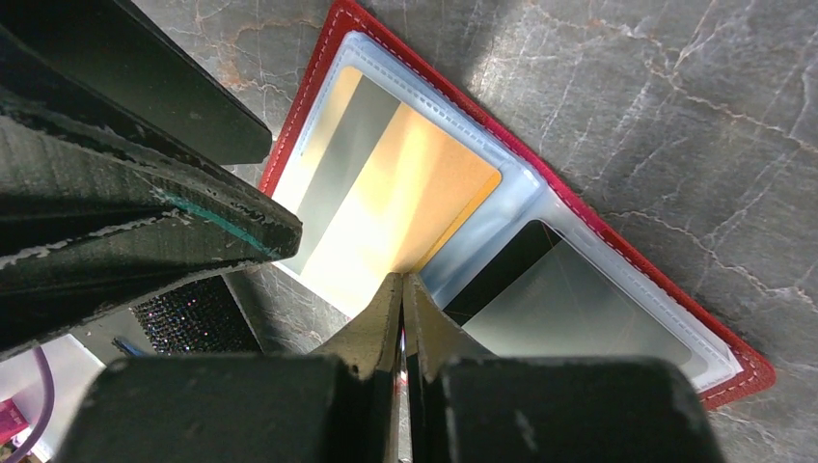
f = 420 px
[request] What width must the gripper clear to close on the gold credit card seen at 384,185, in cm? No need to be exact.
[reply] Roughly 5 centimeters
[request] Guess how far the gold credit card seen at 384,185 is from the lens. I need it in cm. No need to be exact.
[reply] Roughly 13 centimeters
